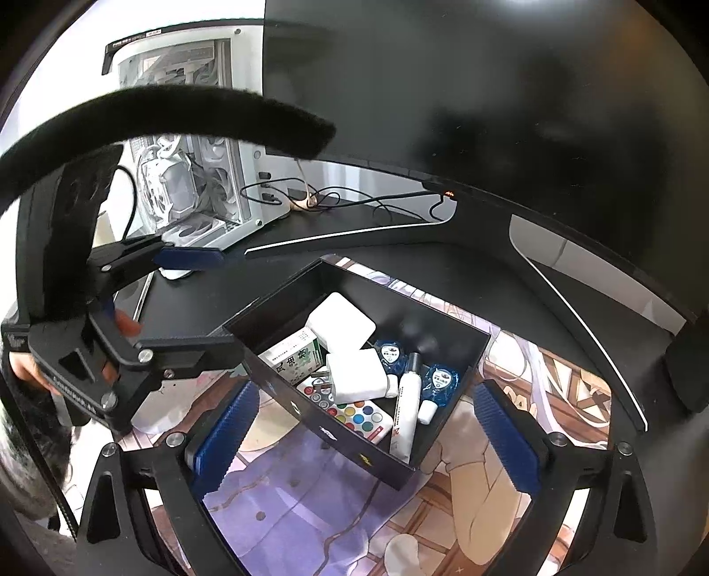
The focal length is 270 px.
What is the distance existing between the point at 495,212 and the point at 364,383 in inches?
12.72

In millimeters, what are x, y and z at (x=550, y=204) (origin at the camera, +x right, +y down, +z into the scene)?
(161, -91, 187)

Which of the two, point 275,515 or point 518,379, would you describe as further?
point 518,379

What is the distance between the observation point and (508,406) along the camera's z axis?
0.087 metres

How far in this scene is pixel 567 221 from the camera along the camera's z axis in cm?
18.3

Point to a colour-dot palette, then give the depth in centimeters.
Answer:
(361, 418), 20.9 centimeters

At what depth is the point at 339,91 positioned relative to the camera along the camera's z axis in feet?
0.782

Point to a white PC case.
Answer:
(195, 177)

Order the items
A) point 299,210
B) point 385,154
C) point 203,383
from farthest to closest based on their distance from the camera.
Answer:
point 299,210, point 385,154, point 203,383

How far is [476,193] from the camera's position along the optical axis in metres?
0.228

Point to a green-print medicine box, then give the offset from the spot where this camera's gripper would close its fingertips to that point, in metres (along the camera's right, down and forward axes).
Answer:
[294,355], offset (-0.062, 0.002, 0.089)

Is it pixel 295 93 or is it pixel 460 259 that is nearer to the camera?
pixel 295 93

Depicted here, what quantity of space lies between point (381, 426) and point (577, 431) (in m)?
0.200

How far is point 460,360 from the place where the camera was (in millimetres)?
219

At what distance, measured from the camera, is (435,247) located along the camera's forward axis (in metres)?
0.430

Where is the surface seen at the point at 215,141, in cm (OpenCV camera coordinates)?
(-27.2, -29.8, 36.1)

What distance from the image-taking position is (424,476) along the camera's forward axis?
7.06 inches

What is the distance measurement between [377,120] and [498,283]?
0.890 feet

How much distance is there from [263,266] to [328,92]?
0.267 m

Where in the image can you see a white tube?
(406,409)

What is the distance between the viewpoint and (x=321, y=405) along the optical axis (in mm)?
221
